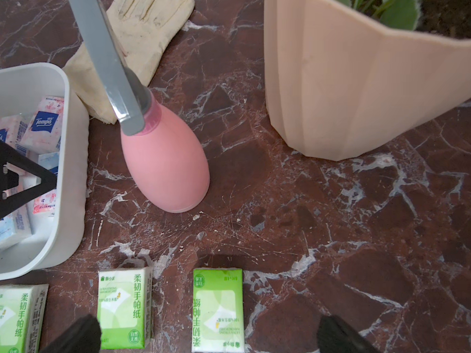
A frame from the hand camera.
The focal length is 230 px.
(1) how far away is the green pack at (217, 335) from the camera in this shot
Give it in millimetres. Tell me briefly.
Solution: 226 mm from the camera.
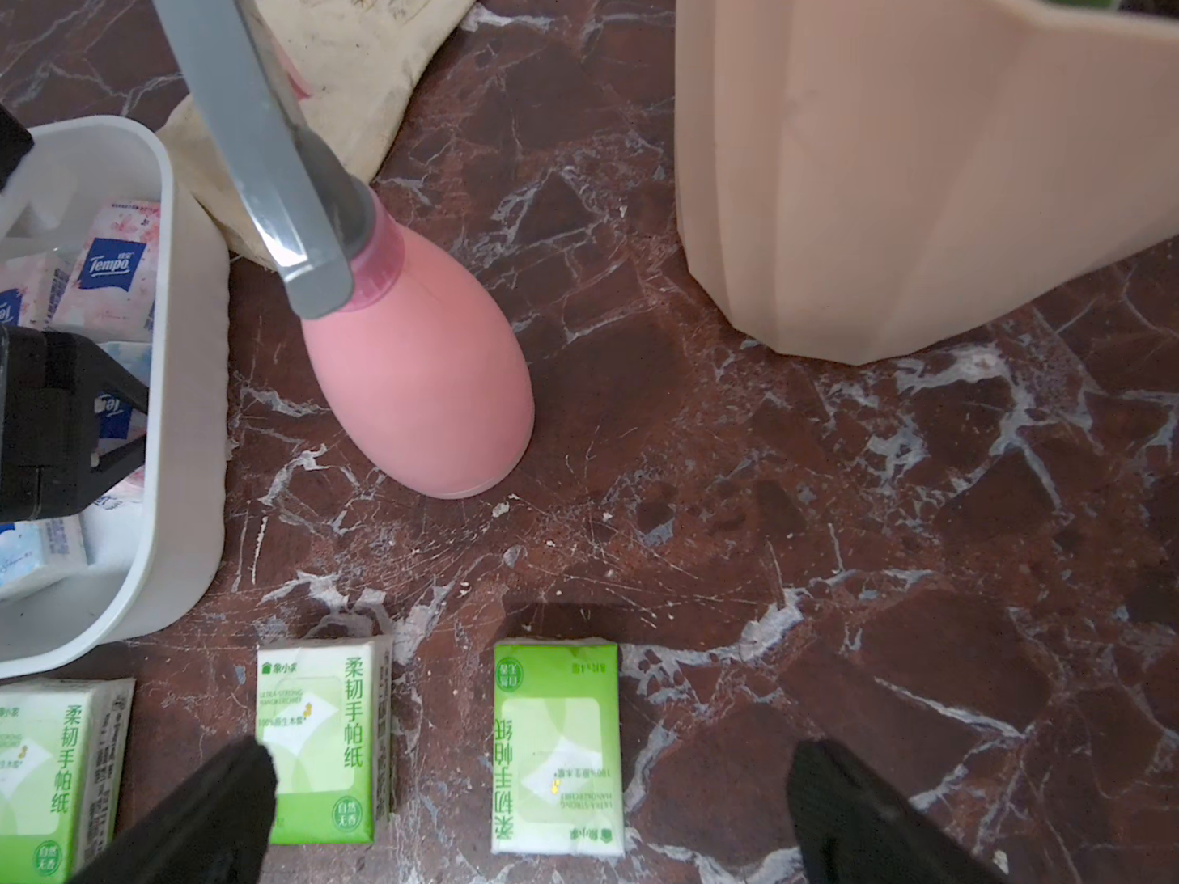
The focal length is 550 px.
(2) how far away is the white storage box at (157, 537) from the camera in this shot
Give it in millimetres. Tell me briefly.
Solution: 223 mm from the camera.
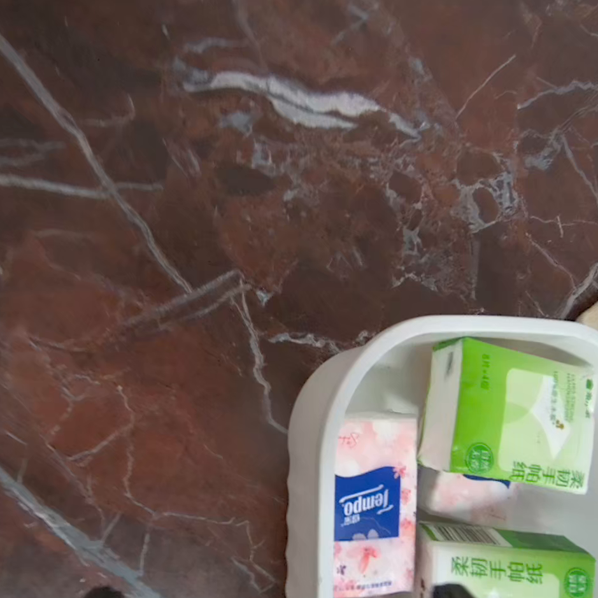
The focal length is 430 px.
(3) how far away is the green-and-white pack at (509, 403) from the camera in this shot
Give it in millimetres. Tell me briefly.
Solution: 177 mm from the camera.
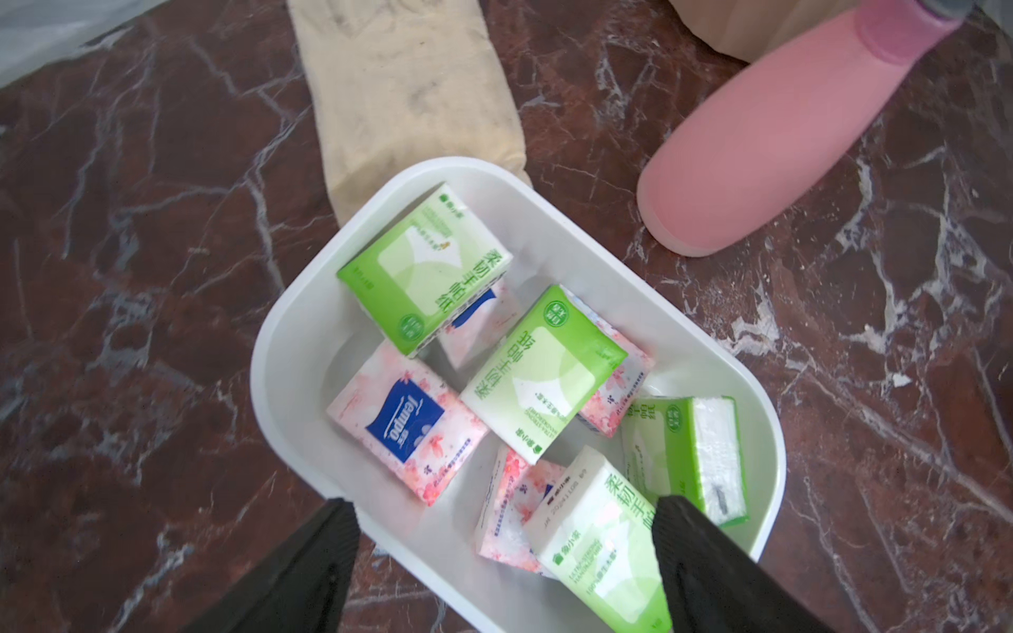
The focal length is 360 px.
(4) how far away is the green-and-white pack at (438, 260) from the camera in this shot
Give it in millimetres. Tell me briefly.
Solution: 179 mm from the camera.
